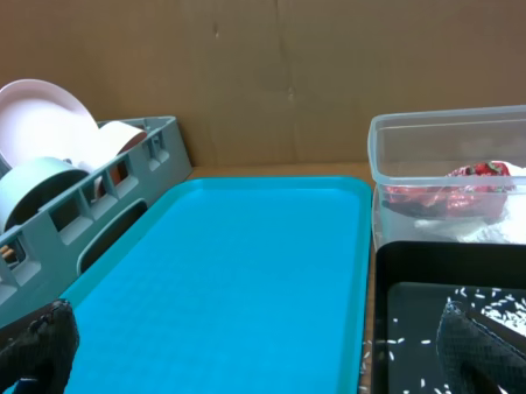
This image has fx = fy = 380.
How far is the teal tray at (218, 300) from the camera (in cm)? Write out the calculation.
Physical span ≈ 30.3 cm
Edge pixels: (72, 285), (365, 285)
Span in pixels = 365 - 72 = 293 px
Distance from the camera = focal length × physical span / span in pixels = 380 × 30.3 / 293 = 39.3 cm
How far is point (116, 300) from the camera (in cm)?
39.3
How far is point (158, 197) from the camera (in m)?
0.57
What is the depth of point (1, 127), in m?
0.53
